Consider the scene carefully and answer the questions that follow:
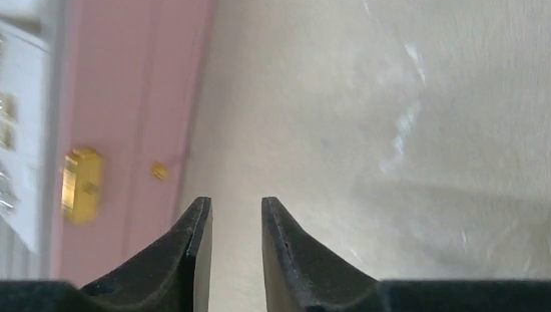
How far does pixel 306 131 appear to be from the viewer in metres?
0.203

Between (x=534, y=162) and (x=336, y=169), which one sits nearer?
(x=534, y=162)

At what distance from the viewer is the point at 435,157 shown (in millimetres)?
169

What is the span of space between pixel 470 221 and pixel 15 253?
0.238 meters

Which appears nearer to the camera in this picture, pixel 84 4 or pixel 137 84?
pixel 84 4

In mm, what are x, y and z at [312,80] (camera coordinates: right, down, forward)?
(16, -34, 197)

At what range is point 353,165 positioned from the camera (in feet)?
0.625

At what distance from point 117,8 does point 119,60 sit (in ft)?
0.074

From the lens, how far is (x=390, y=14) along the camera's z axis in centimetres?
17.3

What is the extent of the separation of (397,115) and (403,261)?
59mm

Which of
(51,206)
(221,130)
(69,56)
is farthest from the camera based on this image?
(221,130)

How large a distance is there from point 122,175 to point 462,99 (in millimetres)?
158

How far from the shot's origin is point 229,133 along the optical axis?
230mm

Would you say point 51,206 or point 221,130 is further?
point 221,130

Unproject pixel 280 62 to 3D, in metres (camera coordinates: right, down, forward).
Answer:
(0.002, -0.044, 0.206)

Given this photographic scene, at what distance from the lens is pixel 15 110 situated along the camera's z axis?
0.213 meters

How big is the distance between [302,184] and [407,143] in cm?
5.3

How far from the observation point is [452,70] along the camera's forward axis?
0.163m

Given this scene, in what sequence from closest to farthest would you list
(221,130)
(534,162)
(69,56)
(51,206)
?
(534,162), (69,56), (51,206), (221,130)

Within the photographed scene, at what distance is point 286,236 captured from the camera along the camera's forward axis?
0.105 meters

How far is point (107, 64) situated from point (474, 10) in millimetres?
147

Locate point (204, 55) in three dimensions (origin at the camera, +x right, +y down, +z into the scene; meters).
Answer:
(-0.039, -0.054, 0.233)

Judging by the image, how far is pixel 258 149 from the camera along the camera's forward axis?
0.723ft
